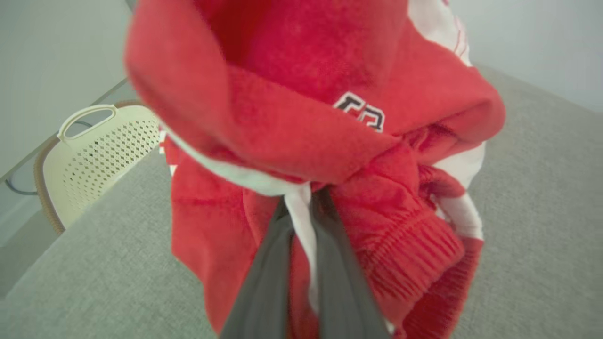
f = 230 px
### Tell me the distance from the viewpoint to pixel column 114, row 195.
5.8 inches

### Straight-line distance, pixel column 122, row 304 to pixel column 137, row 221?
1.8 inches

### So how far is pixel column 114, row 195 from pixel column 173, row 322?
3.7 inches

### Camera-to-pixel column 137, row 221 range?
5.3 inches

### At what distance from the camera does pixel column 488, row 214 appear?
5.2 inches

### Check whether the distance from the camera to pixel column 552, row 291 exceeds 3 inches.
yep

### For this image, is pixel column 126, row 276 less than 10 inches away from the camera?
yep

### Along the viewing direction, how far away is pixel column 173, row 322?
4.3 inches

